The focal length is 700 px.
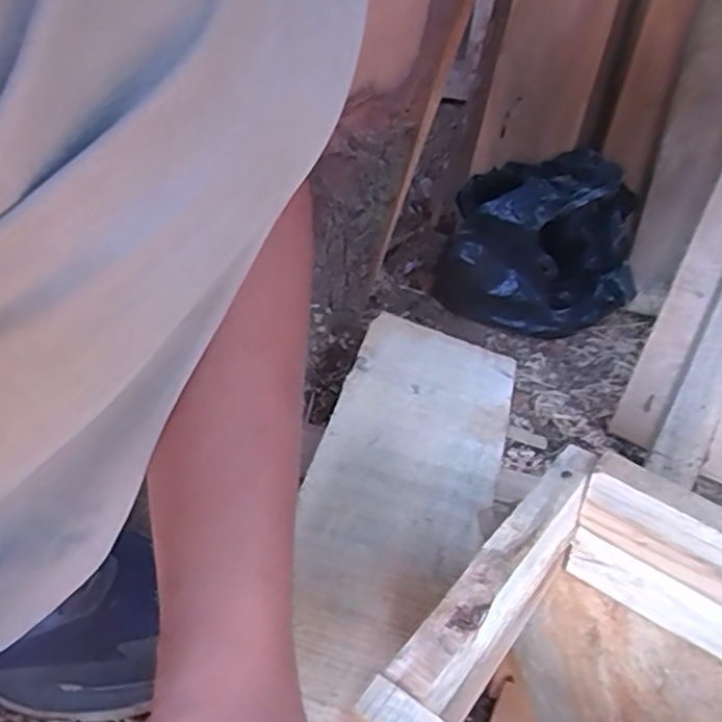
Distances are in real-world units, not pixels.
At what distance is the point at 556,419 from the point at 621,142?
0.469 meters

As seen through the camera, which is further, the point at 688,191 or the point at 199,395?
the point at 688,191

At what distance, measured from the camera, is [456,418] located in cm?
54.5

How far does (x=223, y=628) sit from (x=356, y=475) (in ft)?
0.981

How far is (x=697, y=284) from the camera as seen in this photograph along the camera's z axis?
518mm

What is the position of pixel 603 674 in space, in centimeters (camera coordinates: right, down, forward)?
(10.1, 13.1, 29.1)

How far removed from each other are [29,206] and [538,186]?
0.563m

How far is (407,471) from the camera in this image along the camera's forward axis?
498 millimetres

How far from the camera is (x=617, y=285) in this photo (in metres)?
0.641

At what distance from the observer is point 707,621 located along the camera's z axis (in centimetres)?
28.7

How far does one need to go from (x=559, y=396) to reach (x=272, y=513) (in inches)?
16.92

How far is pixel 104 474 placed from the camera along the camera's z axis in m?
0.264

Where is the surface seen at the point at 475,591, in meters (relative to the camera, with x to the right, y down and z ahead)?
(0.041, 0.083, 0.252)

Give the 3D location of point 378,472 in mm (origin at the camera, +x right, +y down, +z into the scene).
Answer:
(12, 79, 495)

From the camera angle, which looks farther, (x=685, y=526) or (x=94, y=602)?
(x=94, y=602)

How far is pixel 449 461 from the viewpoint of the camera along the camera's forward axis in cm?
51.0

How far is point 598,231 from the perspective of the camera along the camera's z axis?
2.253 ft

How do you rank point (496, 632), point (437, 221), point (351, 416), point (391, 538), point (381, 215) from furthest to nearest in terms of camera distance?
point (437, 221)
point (381, 215)
point (351, 416)
point (391, 538)
point (496, 632)

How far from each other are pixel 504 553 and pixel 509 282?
1.442ft

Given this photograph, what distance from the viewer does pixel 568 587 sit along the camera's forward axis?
0.324m

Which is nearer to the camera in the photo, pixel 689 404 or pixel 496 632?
pixel 496 632

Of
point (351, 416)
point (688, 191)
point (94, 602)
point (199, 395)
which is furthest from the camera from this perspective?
point (688, 191)

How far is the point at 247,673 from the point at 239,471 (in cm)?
6.4
